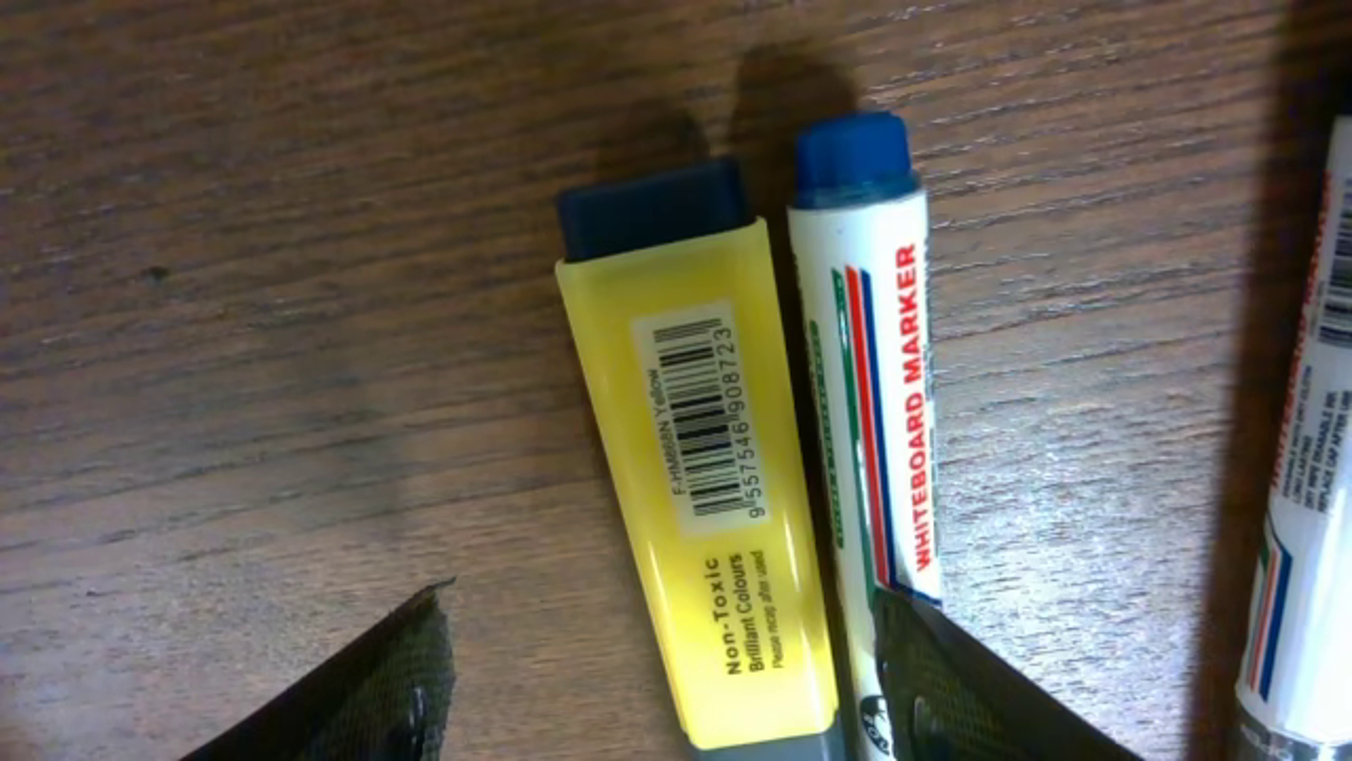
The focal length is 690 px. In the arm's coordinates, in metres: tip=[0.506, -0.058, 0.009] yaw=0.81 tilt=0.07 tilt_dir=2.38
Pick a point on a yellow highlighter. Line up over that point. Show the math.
Yellow highlighter: pixel (687, 487)
Going straight down, the gripper lands at: (668, 622)
Offset right in the image ~ 0.002 m
Offset up in the image ~ 0.021 m
Image right, in the arm's axes = (cos(yaw), sin(yaw)) = (cos(0.81), sin(0.81)) = (0.689, 0.724)
Image up, in the arm's axes = (-sin(yaw), cos(yaw)) = (-0.724, 0.689)
Move = offset right * image right + offset up * image up = 0.002 * (0.689, 0.724) + 0.021 * (-0.724, 0.689) = (-0.014, 0.016) m
Goal = tip + move = (0.506, -0.058) + (-0.014, 0.016) = (0.492, -0.042) m
Distance to move = sqrt((-0.014)**2 + 0.016**2) = 0.021 m
Lined up before the move (within 0.02 m)? 0.021 >= 0.02, so no
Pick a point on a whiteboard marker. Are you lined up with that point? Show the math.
Whiteboard marker: pixel (877, 423)
Going straight down, the gripper lands at: (668, 622)
Offset right in the image ~ 0.026 m
Offset up in the image ~ 0.030 m
Image right, in the arm's axes = (cos(yaw), sin(yaw)) = (cos(0.81), sin(0.81)) = (0.689, 0.724)
Image up, in the arm's axes = (-sin(yaw), cos(yaw)) = (-0.724, 0.689)
Move = offset right * image right + offset up * image up = 0.026 * (0.689, 0.724) + 0.030 * (-0.724, 0.689) = (-0.004, 0.039) m
Goal = tip + move = (0.506, -0.058) + (-0.004, 0.039) = (0.502, -0.019) m
Distance to move = sqrt((-0.004)**2 + 0.039**2) = 0.039 m
Lined up (within 0.02 m)? 0.039 >= 0.02, so no
